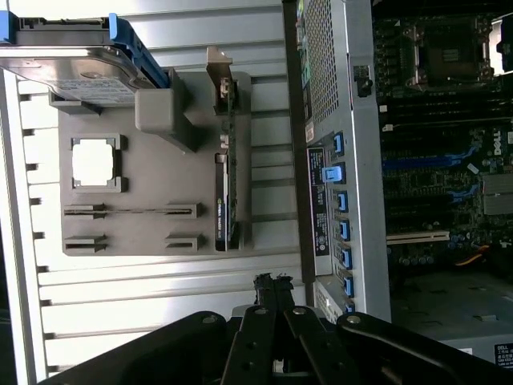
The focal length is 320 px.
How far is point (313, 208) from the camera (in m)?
0.352
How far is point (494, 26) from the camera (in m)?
0.334
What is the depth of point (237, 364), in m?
0.077
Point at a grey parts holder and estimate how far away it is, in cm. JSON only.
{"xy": [163, 216], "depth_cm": 35.8}
